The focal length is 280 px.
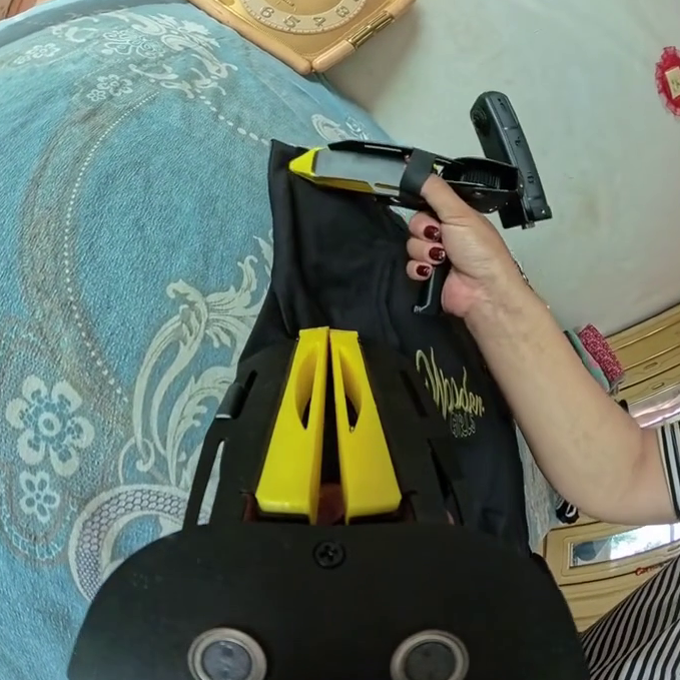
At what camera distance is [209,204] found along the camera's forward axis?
0.691ft

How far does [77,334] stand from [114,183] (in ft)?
0.41

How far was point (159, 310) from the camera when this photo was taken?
0.15 meters

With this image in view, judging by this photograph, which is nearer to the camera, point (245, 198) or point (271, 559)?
point (271, 559)

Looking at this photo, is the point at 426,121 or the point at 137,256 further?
the point at 426,121

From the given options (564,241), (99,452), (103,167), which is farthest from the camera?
(564,241)

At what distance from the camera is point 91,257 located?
0.419 ft

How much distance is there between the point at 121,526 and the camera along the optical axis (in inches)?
3.78

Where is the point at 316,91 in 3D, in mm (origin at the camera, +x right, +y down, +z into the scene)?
(-48, -596, 518)

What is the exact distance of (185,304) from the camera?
170 millimetres

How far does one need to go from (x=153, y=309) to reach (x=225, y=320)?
0.05m

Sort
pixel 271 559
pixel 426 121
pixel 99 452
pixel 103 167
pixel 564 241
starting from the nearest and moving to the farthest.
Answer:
pixel 271 559
pixel 99 452
pixel 103 167
pixel 426 121
pixel 564 241

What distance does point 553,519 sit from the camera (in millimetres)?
902

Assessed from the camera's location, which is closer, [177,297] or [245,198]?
[177,297]

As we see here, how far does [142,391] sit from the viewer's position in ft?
0.43

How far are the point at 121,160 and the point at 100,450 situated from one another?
0.21 meters

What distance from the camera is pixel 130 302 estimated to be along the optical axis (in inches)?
5.60

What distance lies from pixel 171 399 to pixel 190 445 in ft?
0.10

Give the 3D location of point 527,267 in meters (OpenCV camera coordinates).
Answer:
(0.964, -0.369, 1.240)

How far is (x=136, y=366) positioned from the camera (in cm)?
13.4

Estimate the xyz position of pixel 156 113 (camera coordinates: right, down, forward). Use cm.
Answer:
(-18.4, -23.3, 19.2)

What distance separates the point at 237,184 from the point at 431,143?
890mm

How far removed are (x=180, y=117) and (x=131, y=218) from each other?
16.3 centimetres
